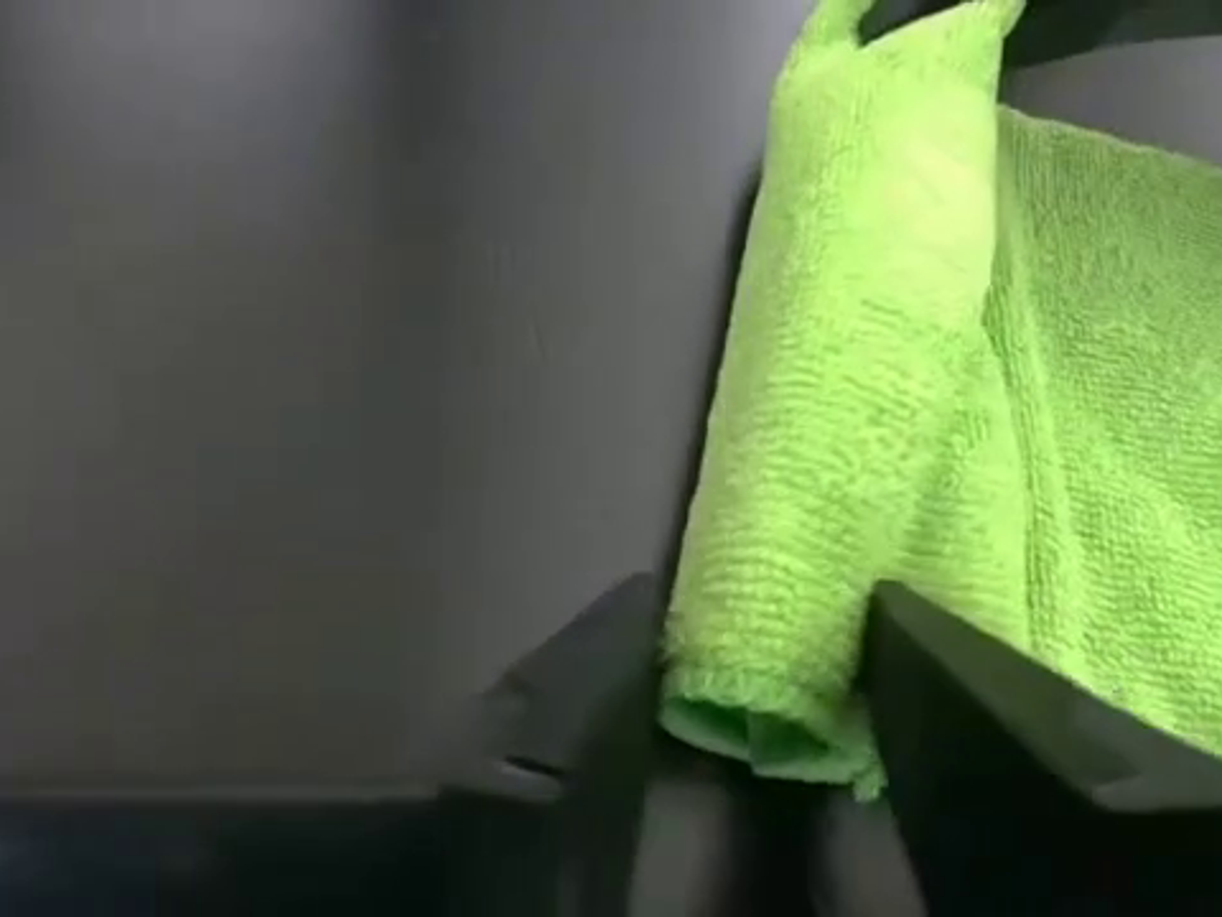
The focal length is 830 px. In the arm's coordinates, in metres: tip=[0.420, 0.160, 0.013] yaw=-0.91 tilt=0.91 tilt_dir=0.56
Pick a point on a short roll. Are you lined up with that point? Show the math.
Short roll: pixel (826, 434)
Spot straight below the gripper: (768, 602)
Gap right in the picture ≈ 0.007 m
Gap up in the picture ≈ 0.020 m
Picture right, in the arm's axes = (cos(yaw), sin(yaw)) = (cos(-0.91), sin(-0.91)) = (0.614, -0.790)
Picture up, in the arm's axes = (-sin(yaw), cos(yaw)) = (0.790, 0.614)
Move = gap right × picture right + gap up × picture up = 0.007 × (0.614, -0.790) + 0.020 × (0.790, 0.614) = (0.020, 0.007) m
Goal = tip + move = (0.420, 0.160) + (0.020, 0.007) = (0.440, 0.167) m
Length of the move = √(0.020² + 0.007²) = 0.021 m
Lined up (within 0.02 m)? 0.021 ≥ 0.02, so no
